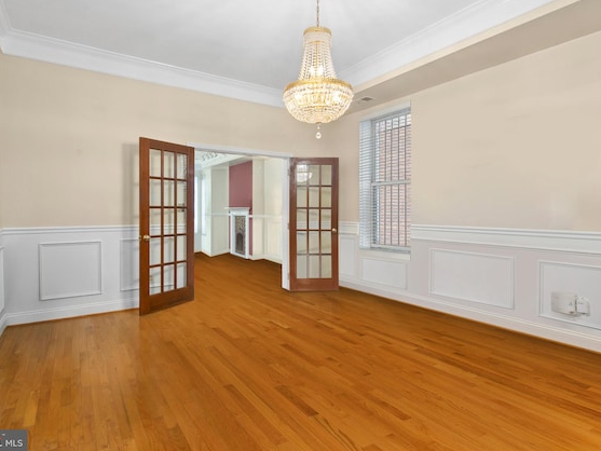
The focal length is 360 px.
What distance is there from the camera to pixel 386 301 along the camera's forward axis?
15.4ft

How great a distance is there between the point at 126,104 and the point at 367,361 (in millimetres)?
3798

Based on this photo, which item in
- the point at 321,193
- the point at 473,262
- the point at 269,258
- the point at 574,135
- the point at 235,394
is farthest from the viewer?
the point at 269,258

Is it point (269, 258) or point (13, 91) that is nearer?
point (13, 91)

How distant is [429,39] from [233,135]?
2.67 meters

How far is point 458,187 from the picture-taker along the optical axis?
407 cm

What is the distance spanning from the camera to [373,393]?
2292 mm

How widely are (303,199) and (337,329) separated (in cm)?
234

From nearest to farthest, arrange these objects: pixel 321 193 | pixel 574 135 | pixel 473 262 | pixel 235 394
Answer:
pixel 235 394 → pixel 574 135 → pixel 473 262 → pixel 321 193

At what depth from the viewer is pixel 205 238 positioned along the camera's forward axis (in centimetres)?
1015

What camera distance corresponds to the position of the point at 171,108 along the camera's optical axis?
14.6 feet

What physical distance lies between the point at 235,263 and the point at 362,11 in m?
5.90

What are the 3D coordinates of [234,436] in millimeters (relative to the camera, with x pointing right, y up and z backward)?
(-338, -1082, -1846)

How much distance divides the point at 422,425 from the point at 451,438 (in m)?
0.16

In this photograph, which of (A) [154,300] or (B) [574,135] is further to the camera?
(A) [154,300]

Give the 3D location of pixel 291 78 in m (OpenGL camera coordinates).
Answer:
(-0.11, 1.93, -4.70)

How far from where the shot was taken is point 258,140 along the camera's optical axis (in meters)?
5.15

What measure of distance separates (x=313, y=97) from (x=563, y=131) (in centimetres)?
230

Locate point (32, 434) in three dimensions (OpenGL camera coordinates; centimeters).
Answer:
(-137, -107, -184)

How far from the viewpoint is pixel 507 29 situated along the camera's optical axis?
2.98 m

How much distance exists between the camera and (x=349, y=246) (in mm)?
5445

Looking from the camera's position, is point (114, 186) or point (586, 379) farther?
point (114, 186)

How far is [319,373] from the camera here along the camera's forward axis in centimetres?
256
